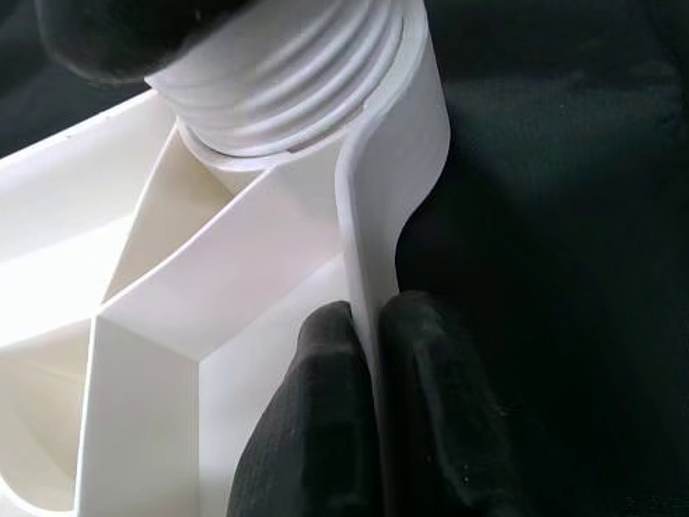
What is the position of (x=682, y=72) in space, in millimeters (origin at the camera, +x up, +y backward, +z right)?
(39, -122, 70)

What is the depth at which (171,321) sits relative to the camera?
0.139 metres

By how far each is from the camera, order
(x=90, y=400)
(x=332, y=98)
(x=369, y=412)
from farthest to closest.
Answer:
(x=90, y=400) → (x=332, y=98) → (x=369, y=412)

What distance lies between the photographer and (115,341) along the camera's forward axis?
13.4 centimetres

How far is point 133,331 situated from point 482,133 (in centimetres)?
9.6

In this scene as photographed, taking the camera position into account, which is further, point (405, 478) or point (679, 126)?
point (679, 126)

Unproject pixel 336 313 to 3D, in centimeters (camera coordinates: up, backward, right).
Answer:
(-0.8, -8.5, -0.1)

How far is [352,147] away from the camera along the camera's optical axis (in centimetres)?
9.4

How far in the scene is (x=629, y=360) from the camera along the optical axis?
0.101 m

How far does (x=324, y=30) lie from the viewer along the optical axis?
0.086 meters

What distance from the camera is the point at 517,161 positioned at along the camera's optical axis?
5.04 inches

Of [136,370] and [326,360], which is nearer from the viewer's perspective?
[326,360]

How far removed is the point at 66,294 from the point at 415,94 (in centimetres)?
13.7

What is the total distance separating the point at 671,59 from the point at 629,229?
0.132 feet

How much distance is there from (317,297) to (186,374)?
4.2 cm

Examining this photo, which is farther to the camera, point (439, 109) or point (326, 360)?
point (439, 109)

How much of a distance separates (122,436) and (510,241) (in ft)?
0.306

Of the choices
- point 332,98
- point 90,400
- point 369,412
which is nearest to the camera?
point 369,412

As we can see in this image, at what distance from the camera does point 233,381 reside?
0.472 ft

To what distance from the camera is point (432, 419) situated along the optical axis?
62 millimetres

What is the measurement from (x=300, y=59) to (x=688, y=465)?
0.286ft

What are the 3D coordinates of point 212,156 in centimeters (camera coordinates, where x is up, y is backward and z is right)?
(2.1, -12.0, -2.8)

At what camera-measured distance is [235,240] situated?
0.390 feet
